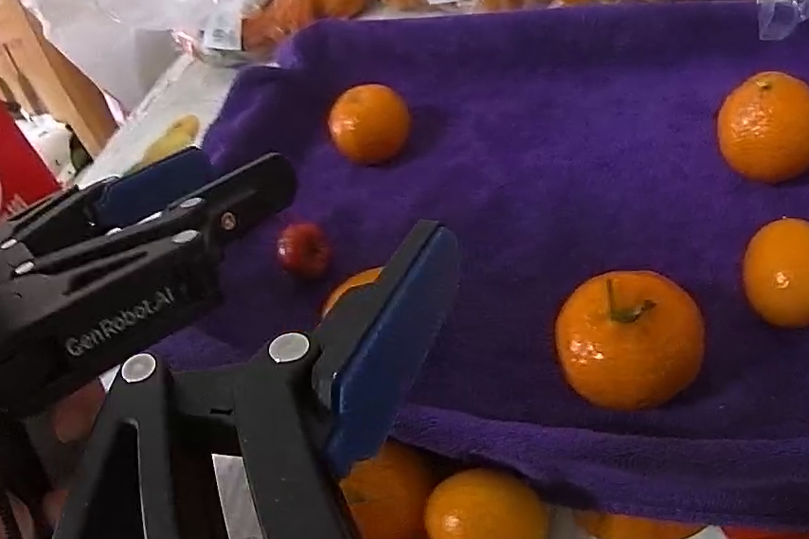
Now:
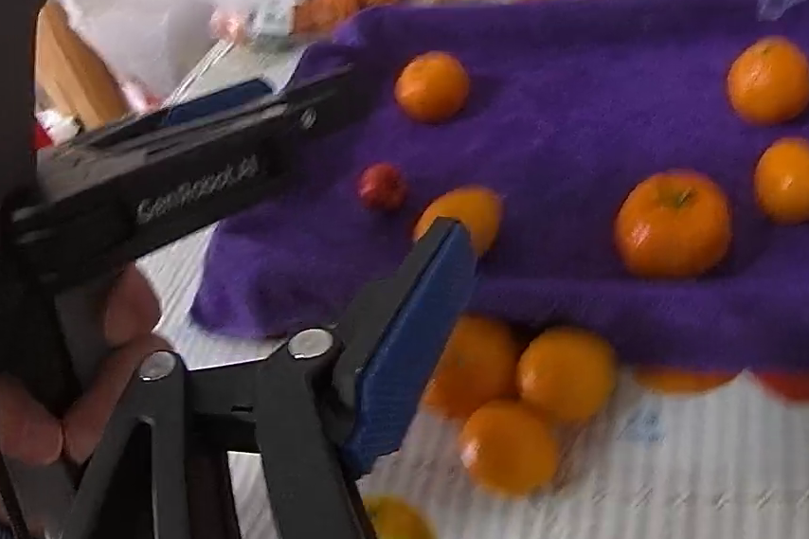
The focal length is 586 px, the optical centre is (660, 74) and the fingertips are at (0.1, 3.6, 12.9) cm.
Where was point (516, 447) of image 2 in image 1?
out of view
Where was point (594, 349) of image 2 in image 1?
[522, 495]
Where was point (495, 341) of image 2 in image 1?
[409, 478]
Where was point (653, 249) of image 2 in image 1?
[597, 376]
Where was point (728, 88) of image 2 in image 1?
[719, 132]
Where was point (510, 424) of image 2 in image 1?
out of view
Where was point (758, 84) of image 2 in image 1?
[755, 131]
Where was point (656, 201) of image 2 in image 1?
[603, 313]
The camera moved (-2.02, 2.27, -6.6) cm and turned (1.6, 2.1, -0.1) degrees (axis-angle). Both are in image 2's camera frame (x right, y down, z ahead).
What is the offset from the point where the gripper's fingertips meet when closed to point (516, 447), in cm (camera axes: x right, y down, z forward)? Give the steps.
Same point in image 1: out of view, so can't triangulate
Depth: about 15.5 cm
Right of the camera: about -4.6 cm
Down from the camera: about 11.9 cm
From the fingertips = (right, down, depth) - fingertips = (-4.6, 11.9, 15.5) - (0.1, 3.6, 12.9) = (-4.7, 8.3, 2.6) cm
Would the fingertips close on that exact spot? no
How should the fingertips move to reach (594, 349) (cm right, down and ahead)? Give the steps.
Same point in image 1: (522, 495)
Lens distortion: too large to triangulate
Depth: about 18.4 cm
Right of the camera: about -2.3 cm
Down from the camera: about 9.4 cm
From the fingertips = (right, down, depth) - fingertips = (-2.3, 9.4, 18.4) - (0.1, 3.6, 12.9) = (-2.4, 5.8, 5.5) cm
Would the fingertips close on that exact spot? no
